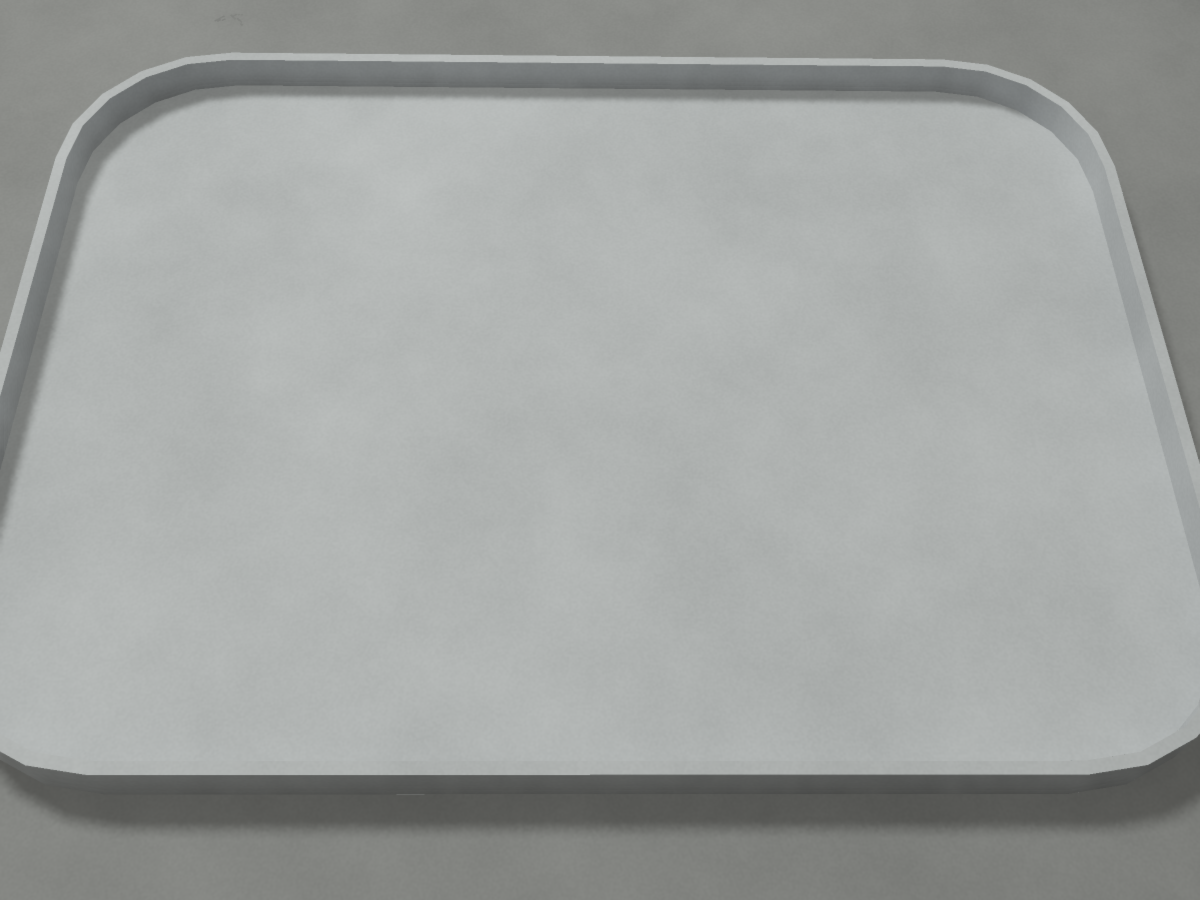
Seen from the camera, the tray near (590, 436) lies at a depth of 33.0 centimetres.
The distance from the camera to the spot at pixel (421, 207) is 36.9 centimetres.
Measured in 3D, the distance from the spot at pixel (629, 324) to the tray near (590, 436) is 3.6 centimetres.
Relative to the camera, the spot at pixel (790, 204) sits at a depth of 37.2 centimetres.
